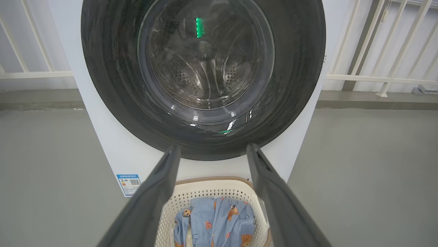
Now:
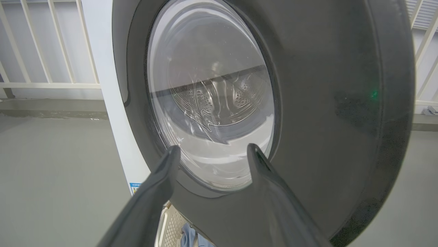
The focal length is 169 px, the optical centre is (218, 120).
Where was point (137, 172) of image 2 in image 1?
[123, 163]
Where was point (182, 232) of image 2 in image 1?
[175, 221]
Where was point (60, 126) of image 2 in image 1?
[41, 118]
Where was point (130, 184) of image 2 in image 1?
[117, 175]
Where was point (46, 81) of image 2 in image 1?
[21, 70]
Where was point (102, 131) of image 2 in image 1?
[87, 122]
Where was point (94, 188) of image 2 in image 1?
[82, 181]
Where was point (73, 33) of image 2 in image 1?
[46, 15]
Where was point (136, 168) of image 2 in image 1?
[122, 159]
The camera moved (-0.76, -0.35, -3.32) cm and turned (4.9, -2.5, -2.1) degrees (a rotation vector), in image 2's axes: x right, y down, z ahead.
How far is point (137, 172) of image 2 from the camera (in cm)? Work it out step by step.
Match in image 1: (123, 163)
Lens distortion: small
Without the rotation = (123, 163) rotated by (-4.9, 2.5, 2.1) degrees = (129, 174)
Shift in x = 129 - 137 = -8 px, too small to triangulate
Estimated depth: about 51.7 cm
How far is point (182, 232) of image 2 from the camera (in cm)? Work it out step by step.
Match in image 1: (175, 221)
Lens distortion: small
Without the rotation = (175, 221) rotated by (-4.9, 2.5, 2.1) degrees = (176, 239)
Shift in y = 239 - 232 = 7 px, too small to triangulate
Estimated depth: about 48.7 cm
